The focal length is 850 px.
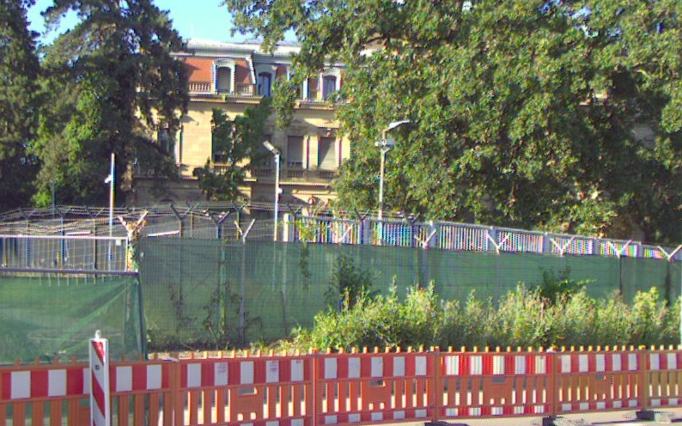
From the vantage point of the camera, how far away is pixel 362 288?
1836cm

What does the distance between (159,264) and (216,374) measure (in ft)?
19.7

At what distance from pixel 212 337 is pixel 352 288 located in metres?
3.66

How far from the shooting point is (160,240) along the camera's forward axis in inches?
594

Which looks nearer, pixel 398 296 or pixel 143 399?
pixel 143 399

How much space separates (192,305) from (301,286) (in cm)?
261

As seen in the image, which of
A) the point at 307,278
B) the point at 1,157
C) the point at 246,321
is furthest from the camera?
the point at 1,157

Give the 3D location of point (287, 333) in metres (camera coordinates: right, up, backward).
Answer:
(-1.06, -2.27, -16.79)

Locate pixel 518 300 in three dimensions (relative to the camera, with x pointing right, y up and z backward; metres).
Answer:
(3.55, -1.78, -18.72)

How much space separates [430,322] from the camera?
54.9 ft

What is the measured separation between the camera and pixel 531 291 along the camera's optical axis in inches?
875

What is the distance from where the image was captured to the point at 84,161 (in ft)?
162

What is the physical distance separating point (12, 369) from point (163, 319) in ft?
25.0

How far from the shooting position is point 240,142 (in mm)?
58189

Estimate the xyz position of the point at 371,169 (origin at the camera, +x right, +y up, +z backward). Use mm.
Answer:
(1347, 2039, -44452)

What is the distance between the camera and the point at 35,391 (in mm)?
7653

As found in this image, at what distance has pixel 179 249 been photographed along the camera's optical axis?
15.4 metres

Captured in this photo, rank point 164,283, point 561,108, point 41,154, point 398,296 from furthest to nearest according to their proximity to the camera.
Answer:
point 41,154
point 561,108
point 398,296
point 164,283

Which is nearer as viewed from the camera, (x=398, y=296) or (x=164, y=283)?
(x=164, y=283)

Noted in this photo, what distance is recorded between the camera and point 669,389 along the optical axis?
18.1m

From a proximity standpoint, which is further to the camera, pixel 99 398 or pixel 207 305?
pixel 207 305

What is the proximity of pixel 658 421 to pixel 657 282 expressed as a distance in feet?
43.1

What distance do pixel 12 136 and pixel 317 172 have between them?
28019mm
